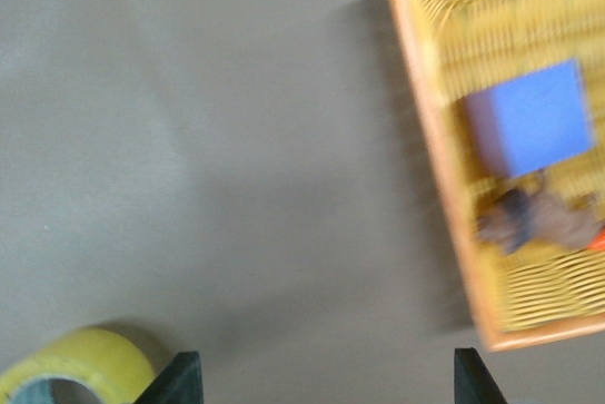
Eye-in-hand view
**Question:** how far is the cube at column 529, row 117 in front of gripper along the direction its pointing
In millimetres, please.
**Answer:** 130 millimetres

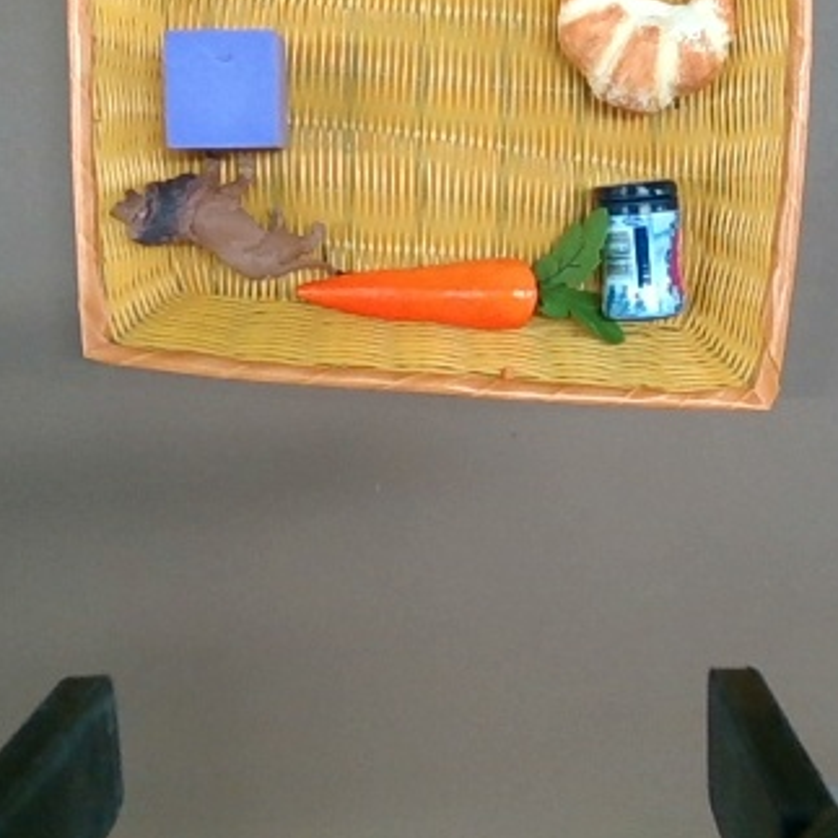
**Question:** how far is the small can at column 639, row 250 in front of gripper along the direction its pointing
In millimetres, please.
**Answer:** 415 millimetres

